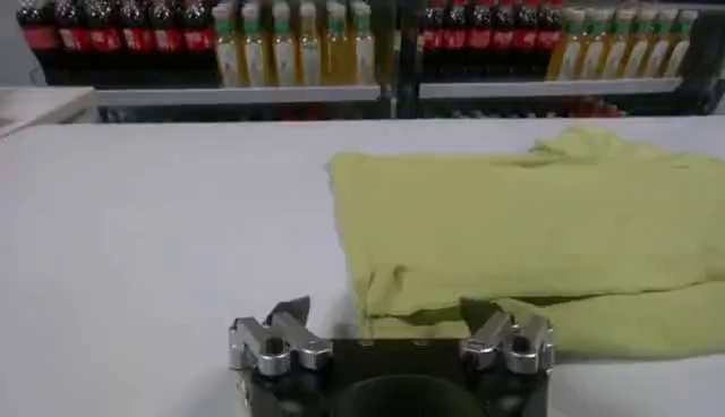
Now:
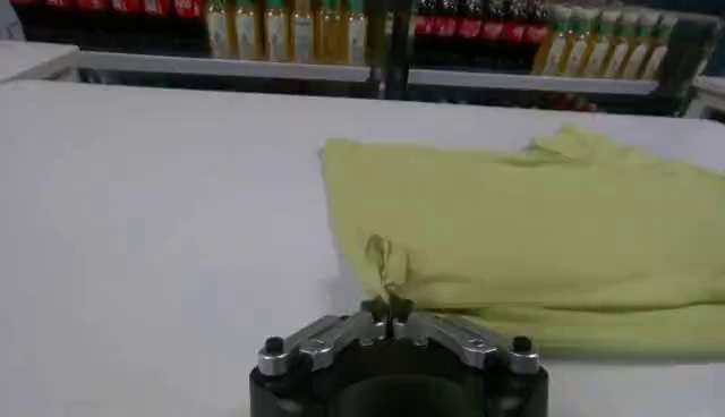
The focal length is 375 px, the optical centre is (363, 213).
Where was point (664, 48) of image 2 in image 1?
[686, 42]
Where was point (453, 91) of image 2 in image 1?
[466, 102]
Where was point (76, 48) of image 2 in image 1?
[91, 89]
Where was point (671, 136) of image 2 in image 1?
[707, 135]
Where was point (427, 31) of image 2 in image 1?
[437, 45]
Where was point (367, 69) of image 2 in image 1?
[377, 87]
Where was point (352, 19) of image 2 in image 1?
[359, 39]
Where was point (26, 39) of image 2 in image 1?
[47, 83]
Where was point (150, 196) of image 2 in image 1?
[155, 238]
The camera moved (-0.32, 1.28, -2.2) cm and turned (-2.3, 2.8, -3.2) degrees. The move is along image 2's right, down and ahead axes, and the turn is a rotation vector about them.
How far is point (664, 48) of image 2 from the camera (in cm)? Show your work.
In image 1: (686, 42)
Lens distortion: small
Corrected for the turn = (686, 42) rotated by (2.3, -2.8, 3.2) degrees = (670, 48)
Parallax in x = 670 − 664 = 6 px, too small to triangulate
Depth ≈ 117.3 cm
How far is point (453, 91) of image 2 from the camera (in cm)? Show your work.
In image 1: (466, 102)
Lens distortion: small
Corrected for the turn = (466, 102) rotated by (2.3, -2.8, 3.2) degrees = (454, 92)
Parallax in x = 454 − 453 = 1 px, too small to triangulate
Depth ≈ 131.9 cm
